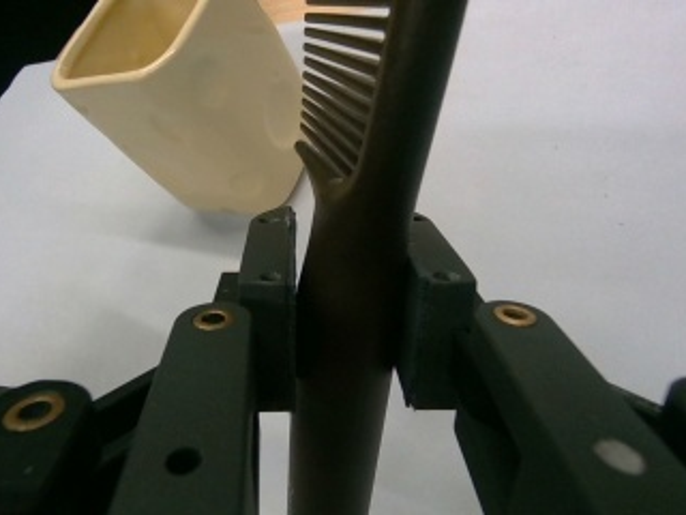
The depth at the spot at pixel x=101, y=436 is 0.064 metres.
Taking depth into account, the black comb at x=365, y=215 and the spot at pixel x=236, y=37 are 0.155 metres apart.
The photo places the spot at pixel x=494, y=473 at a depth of 0.070 metres.
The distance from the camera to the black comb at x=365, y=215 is 0.079 metres.
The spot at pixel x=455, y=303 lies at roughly 0.079 metres from the camera.
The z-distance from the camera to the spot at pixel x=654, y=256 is 0.186 metres.
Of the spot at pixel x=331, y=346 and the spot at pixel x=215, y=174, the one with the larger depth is the spot at pixel x=215, y=174.
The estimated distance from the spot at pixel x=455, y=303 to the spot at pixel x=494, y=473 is 0.026 metres.
